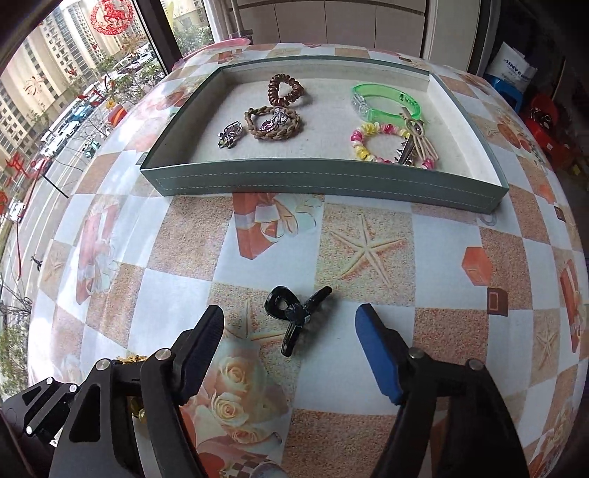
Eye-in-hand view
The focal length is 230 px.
Depth comparison of pixel column 185, row 70 and the grey-green jewelry tray located at column 324, row 182: the farther is pixel column 185, row 70.
Pixel column 450, row 356 sits 4.0 in from the camera.
Between pixel column 455, row 129 and pixel column 258, row 298, the nearer to the camera turns out to be pixel column 258, row 298.
The z-distance from the camera to pixel column 303, row 282 is 5.2 in.
When pixel column 235, row 123 and pixel column 257, row 320 are compared by camera distance, the farther is pixel column 235, row 123.
